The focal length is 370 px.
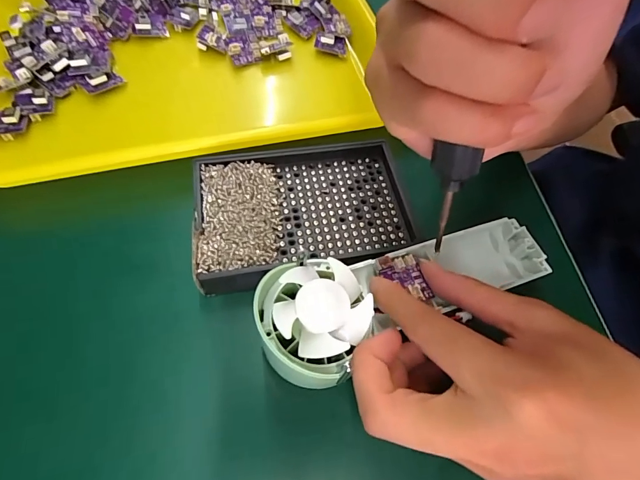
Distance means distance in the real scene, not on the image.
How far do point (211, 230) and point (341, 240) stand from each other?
0.264 ft

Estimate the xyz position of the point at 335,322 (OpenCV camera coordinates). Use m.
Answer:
(0.007, 0.039, 0.176)

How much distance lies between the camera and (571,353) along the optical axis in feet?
0.480

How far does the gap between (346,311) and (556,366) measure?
8.8 cm

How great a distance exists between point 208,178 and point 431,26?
0.567 feet

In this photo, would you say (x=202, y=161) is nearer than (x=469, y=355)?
No

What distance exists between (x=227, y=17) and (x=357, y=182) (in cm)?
21.8

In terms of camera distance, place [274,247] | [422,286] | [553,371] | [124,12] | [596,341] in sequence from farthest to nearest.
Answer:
[124,12] > [274,247] > [422,286] > [596,341] > [553,371]

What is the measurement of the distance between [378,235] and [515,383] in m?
0.123

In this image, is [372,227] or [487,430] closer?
[487,430]

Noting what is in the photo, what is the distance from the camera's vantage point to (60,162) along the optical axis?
0.238 metres

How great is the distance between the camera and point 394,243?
9.32 inches

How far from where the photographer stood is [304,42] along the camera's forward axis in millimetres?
349

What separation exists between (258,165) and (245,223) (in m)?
0.048

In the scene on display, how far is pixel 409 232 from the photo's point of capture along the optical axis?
0.243m

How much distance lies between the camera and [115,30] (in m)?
0.324

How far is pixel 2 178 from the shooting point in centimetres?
22.9

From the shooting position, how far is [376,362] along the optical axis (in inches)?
6.54

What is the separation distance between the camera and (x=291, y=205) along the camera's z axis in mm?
247

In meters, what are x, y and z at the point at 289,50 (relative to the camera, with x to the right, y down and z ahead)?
(-0.027, -0.168, 0.329)

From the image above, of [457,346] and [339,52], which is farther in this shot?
[339,52]

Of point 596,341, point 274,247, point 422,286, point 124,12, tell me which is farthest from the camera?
point 124,12

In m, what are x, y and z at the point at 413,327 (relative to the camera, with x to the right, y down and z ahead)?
(0.042, 0.039, 0.166)
